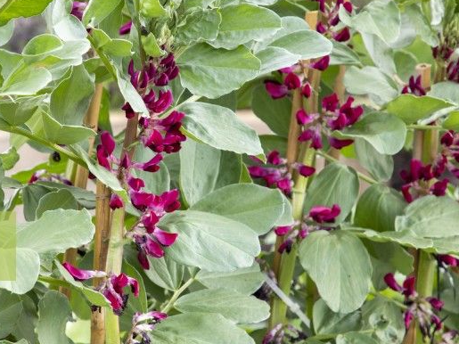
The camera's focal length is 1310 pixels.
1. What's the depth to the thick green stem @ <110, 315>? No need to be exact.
Roughly 935 mm
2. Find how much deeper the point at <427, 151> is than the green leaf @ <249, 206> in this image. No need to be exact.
Roughly 170 mm
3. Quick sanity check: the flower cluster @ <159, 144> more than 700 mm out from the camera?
Yes
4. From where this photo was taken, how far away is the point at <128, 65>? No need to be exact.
Roughly 919 mm
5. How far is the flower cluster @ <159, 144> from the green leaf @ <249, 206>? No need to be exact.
Roughly 118 mm
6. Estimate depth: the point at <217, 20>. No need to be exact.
Roughly 875 mm
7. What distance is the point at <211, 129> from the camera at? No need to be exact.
Roughly 888 mm
